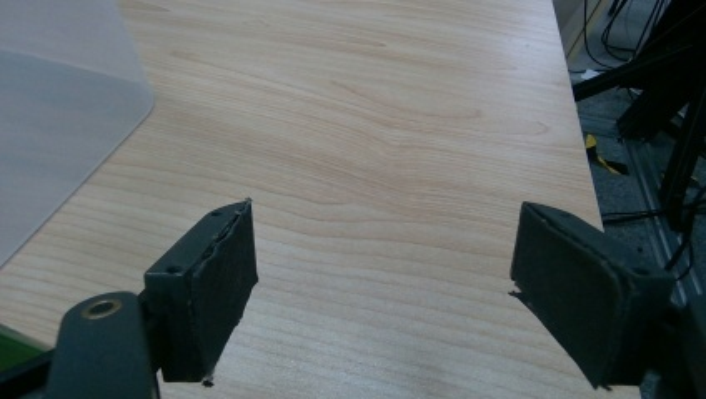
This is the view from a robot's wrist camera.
1. i need the depth for the surface at <555, 60>
In mm, please. Answer in JSON.
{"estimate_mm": 273}
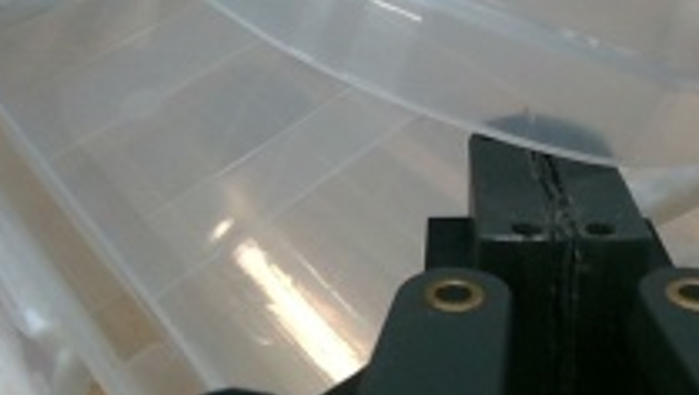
2. i need the depth for the surface at <560, 132>
In mm, please. Answer in JSON.
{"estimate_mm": 114}
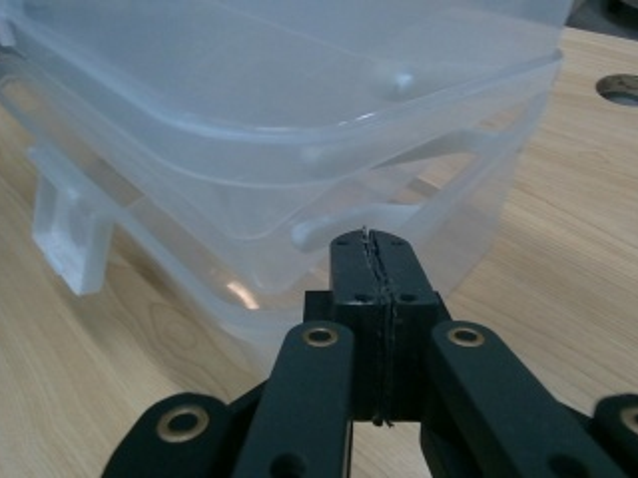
3. i need the depth for the surface at <629, 377>
In mm, please. Answer in JSON.
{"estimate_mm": 206}
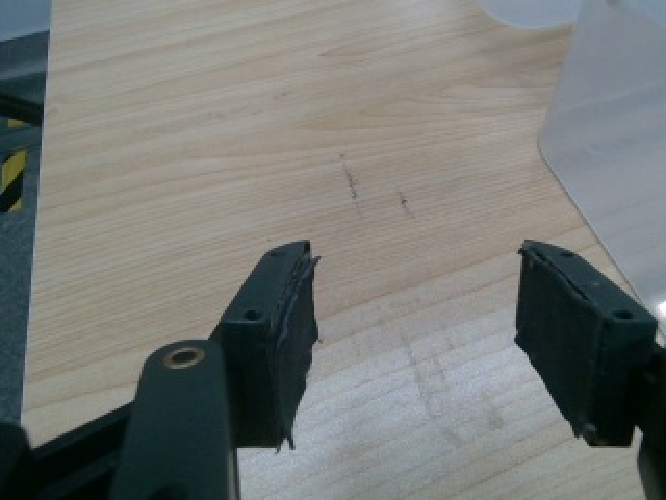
4. i need the depth for the surface at <152, 244>
In mm, please. Answer in JSON.
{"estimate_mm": 214}
